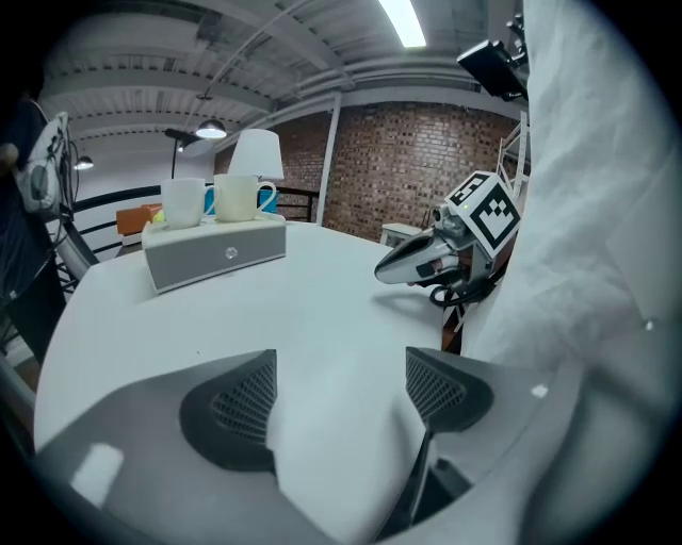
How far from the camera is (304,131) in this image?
2451 mm

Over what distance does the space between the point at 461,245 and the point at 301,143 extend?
3.57 m

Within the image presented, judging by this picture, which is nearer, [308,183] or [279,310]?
[279,310]

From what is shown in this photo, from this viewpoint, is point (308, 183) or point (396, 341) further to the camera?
point (308, 183)

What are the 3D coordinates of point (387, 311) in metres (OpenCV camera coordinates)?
(0.060, 0.056, 0.213)

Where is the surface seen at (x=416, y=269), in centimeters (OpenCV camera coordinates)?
(9.1, -0.2, 19.2)

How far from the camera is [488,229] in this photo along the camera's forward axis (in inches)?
5.08

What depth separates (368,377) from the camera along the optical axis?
0.12 metres

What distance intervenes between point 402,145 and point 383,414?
2607 mm

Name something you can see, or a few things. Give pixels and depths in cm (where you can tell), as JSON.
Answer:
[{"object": "box", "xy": [212, 250], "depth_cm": 20.1}, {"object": "cups", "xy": [182, 200]}]

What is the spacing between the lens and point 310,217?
8.919 feet

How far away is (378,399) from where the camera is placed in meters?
0.10

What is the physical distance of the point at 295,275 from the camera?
268mm

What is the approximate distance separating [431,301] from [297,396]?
0.24m

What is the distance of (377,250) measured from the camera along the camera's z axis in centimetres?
49.0

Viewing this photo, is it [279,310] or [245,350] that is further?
[279,310]

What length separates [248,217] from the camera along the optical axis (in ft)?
0.92

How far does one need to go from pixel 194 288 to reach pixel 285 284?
0.441 ft
